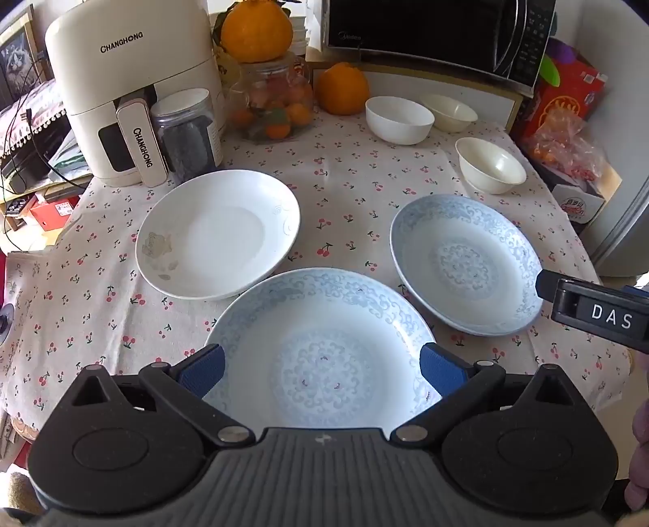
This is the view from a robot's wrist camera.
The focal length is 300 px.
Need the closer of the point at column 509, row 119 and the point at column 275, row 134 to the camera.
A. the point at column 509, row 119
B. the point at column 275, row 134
B.
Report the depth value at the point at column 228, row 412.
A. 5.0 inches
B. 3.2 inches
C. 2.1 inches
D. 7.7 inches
D.
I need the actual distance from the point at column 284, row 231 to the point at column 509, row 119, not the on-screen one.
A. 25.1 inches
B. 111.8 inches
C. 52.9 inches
A.
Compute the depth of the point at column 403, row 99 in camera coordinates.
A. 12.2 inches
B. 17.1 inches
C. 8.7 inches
B.
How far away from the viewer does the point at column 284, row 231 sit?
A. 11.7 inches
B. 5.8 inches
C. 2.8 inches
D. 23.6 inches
A.
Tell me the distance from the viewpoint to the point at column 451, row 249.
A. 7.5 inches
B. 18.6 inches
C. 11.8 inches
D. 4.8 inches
C.
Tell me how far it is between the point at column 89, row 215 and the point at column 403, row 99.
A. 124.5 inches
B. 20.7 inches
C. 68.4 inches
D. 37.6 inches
B.
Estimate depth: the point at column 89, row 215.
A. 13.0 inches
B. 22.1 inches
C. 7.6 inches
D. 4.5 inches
A.
